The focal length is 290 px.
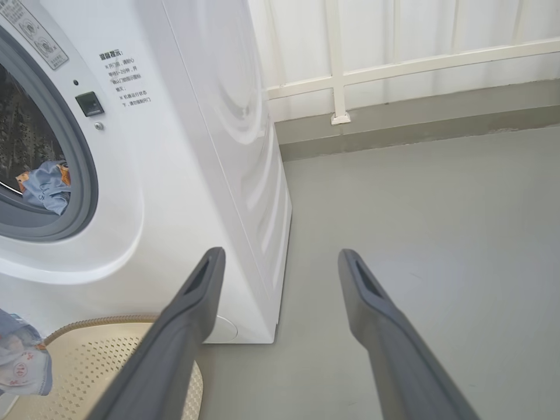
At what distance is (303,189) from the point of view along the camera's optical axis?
804 millimetres

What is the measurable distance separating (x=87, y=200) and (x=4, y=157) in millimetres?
230

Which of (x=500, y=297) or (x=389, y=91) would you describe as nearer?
(x=500, y=297)

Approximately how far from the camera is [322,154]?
0.922 m

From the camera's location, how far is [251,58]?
469mm

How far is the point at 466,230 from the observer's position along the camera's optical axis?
1.871 feet

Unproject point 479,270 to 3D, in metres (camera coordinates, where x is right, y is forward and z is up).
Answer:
(0.341, 0.495, -0.105)

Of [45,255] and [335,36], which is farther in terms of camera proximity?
[335,36]

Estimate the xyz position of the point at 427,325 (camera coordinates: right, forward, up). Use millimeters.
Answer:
(225, 443, -177)

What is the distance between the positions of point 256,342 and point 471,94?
982mm

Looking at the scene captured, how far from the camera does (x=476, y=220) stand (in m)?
0.584

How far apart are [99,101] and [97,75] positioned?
38 mm

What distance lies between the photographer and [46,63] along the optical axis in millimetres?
240

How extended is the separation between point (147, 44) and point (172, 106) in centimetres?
4.8

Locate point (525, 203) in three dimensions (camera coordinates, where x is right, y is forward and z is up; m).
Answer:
(0.503, 0.589, 0.014)

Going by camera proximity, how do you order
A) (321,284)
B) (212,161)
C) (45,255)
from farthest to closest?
(321,284), (45,255), (212,161)

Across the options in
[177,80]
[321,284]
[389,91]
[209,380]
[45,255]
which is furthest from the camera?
[389,91]

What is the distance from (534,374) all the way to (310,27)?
2.911ft

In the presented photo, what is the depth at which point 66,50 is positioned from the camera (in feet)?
0.755

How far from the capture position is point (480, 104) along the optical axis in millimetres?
853

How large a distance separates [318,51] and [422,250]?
638 mm

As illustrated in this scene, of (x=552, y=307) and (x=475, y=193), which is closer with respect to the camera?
(x=552, y=307)

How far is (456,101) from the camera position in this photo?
2.961 ft
